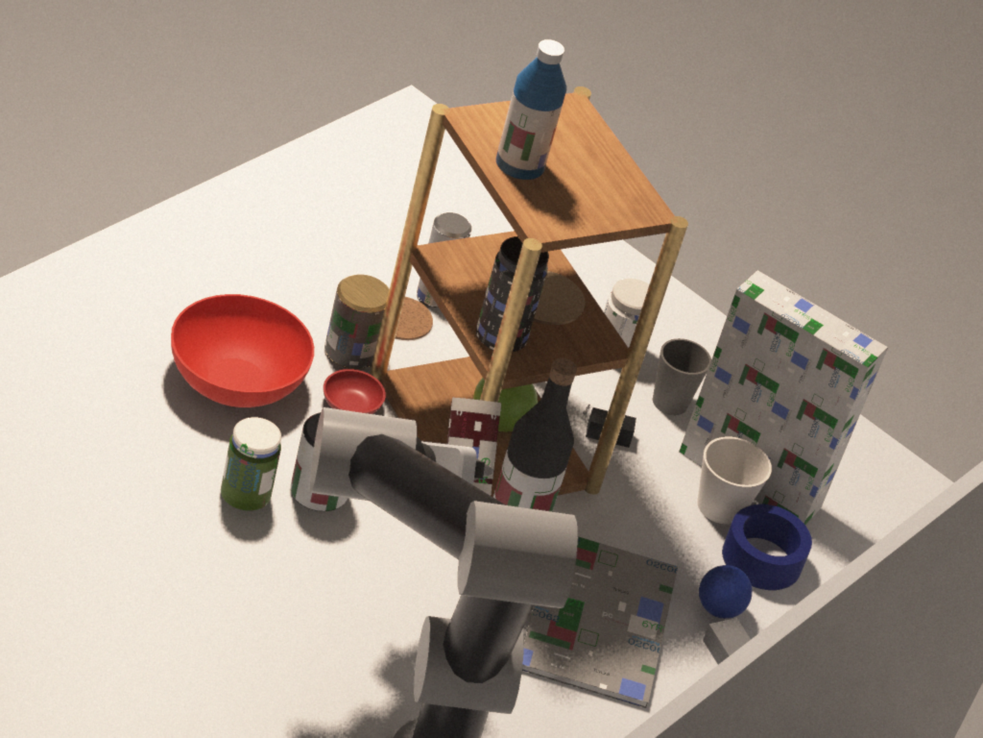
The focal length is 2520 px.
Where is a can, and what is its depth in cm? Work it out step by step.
Pixel: (356, 321)
Endpoints: (344, 366), (366, 275)
Size in the image = √((366 - 344)² + (366 - 275)²) = 94 px
Physical size ≈ 12.5 cm
Depth = focal length · physical size / size in the image = 2520 · 12.5 / 94 = 335.1 cm
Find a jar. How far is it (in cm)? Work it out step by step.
Pixel: (251, 464)
Endpoints: (242, 509), (260, 418)
Size in the image = √((260 - 242)² + (509 - 418)²) = 93 px
Physical size ≈ 11.8 cm
Depth = focal length · physical size / size in the image = 2520 · 11.8 / 93 = 319.7 cm
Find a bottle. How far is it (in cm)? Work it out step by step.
Pixel: (533, 114)
Endpoints: (510, 102), (559, 116)
Size in the image = √((559 - 510)² + (116 - 102)²) = 51 px
Physical size ≈ 5.9 cm
Depth = focal length · physical size / size in the image = 2520 · 5.9 / 51 = 291.5 cm
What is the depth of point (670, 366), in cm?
336.2
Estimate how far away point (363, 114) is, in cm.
377.9
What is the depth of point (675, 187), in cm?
495.8
